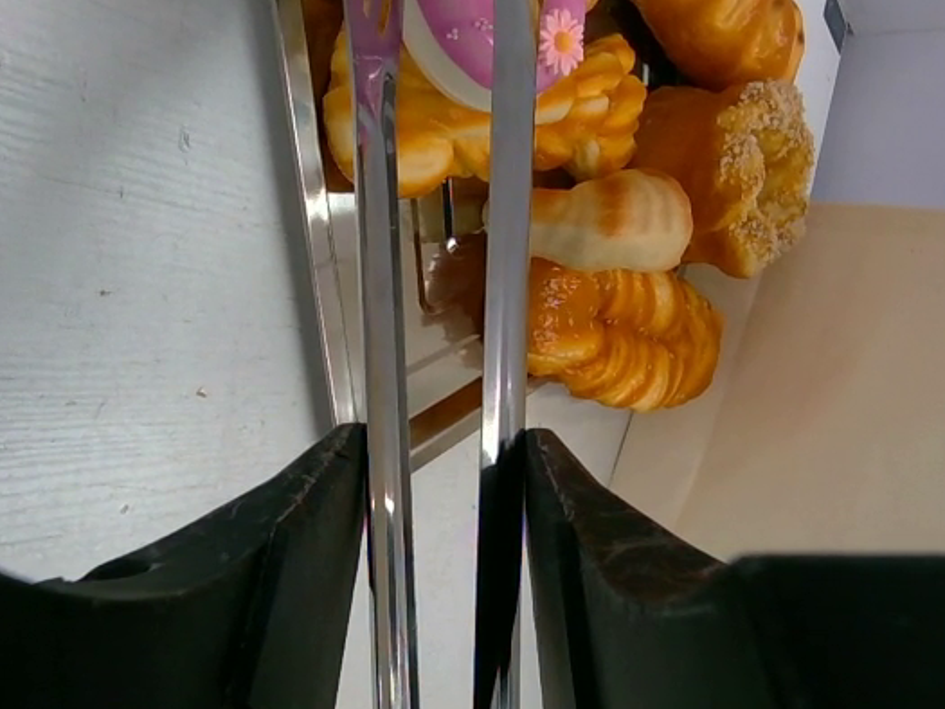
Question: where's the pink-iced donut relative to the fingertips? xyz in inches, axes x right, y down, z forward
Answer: (0.0, -4.9, 2.7)

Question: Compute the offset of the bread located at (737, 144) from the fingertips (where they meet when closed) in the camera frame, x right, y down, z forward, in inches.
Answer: (5.9, -5.3, 8.9)

